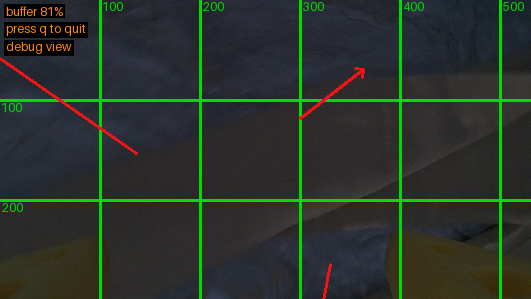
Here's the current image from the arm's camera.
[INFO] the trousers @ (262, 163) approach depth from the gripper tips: 14.7 centimeters.
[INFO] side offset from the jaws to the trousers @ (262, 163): Right: 1.4 centimeters.
